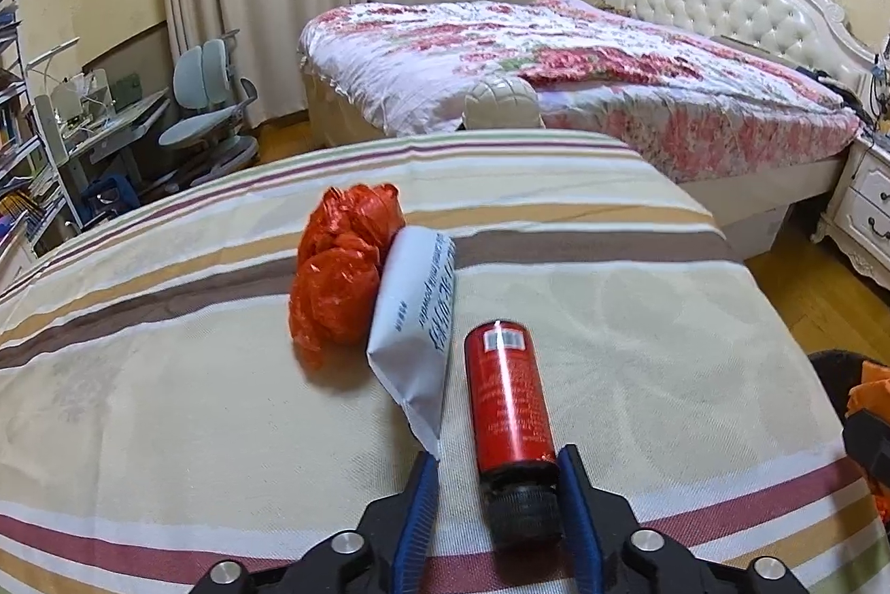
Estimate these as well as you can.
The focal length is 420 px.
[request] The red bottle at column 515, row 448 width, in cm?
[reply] About 2.1 cm across.
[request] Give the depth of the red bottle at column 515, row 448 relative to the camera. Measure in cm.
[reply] It's 11.0 cm away.
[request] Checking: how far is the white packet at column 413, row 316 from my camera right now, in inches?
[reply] I'd estimate 5.0 in.
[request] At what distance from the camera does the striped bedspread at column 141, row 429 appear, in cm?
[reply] Depth: 12.8 cm.
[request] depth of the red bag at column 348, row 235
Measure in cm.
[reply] Roughly 14.3 cm.
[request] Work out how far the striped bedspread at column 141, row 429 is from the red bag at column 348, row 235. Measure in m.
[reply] Estimated: 0.124 m.
